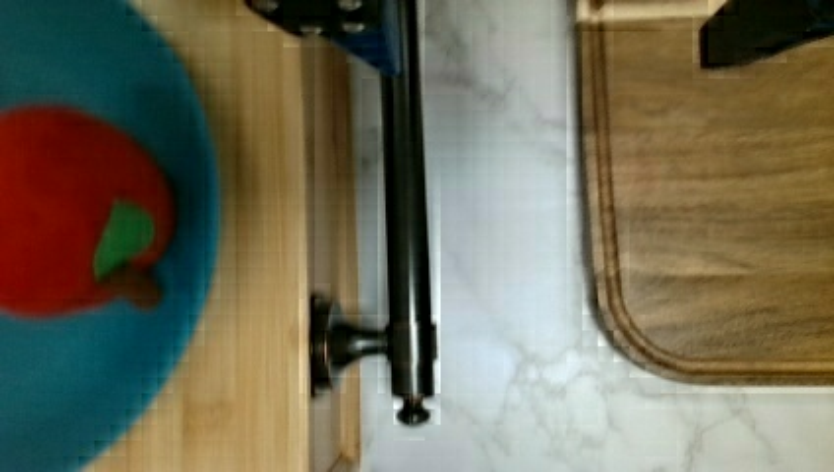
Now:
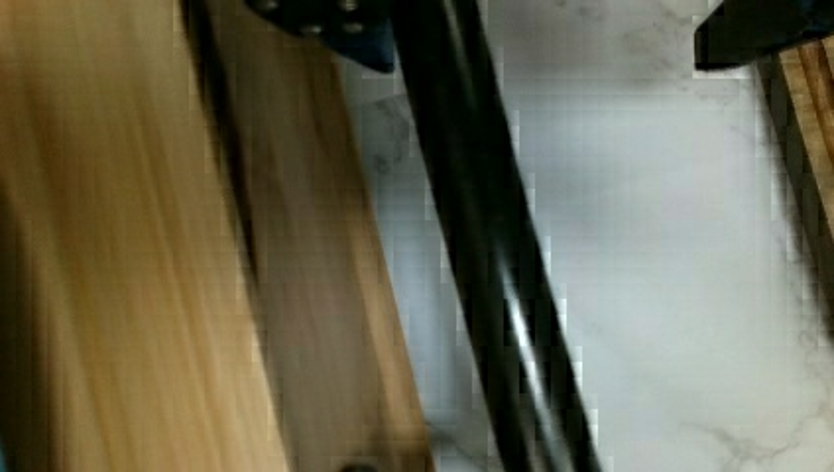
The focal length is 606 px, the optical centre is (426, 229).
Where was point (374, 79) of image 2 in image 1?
[370, 116]
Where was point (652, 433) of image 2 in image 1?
[482, 341]
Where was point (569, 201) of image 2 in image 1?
[464, 206]
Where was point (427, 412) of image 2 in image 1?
[361, 305]
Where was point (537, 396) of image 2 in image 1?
[409, 272]
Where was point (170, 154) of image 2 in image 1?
[285, 137]
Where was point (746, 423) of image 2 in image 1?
[534, 345]
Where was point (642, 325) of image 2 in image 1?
[489, 281]
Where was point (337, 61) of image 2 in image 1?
[351, 101]
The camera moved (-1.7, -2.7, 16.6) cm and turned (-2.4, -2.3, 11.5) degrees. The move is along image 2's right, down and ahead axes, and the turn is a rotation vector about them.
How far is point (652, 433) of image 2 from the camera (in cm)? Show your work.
In image 1: (482, 341)
Lens distortion: small
Without the rotation = (482, 341) rotated by (2.4, 2.3, -11.5) degrees = (525, 300)
Shift in y = 300 - 433 = -133 px
Pixels from centre = 300 - 229 = 71 px
Depth = (focal length × move down - pixels from centre × move ahead) / shift = (606 × (-2.7) - 71 × 16.6) / (-133) = (-1636.2 - 1178.6) / (-133) = -2814.8 / (-133) = 21.2 cm
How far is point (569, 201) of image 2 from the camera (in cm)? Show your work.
In image 1: (464, 206)
Lens distortion: small
Without the rotation = (464, 206) rotated by (2.4, 2.3, -11.5) degrees = (481, 171)
Shift in x = 481 - 569 = -88 px
Pixels from centre = 481 - 426 = 55 px
Depth = (focal length × move right - pixels from centre × move ahead) / shift = (606 × (-1.7) - 55 × 16.6) / (-88) = (-1030.2 - 913) / (-88) = -1943.2 / (-88) = 22.1 cm
